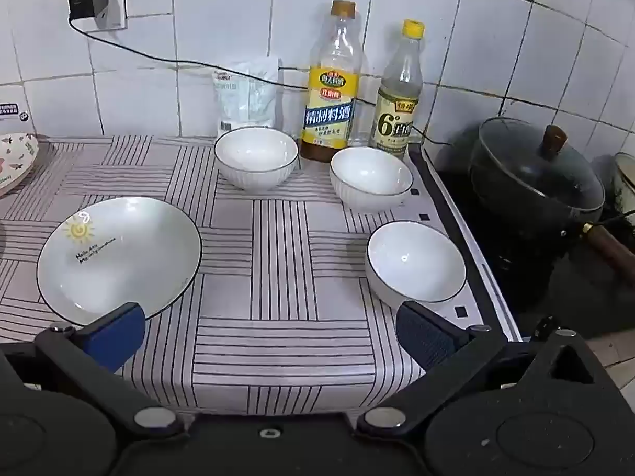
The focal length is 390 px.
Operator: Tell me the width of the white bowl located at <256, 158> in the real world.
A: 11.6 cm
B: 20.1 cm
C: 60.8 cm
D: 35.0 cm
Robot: A
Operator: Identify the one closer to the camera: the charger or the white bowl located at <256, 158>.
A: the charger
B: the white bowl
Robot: A
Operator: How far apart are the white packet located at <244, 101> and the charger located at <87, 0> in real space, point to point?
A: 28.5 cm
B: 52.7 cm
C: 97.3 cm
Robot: A
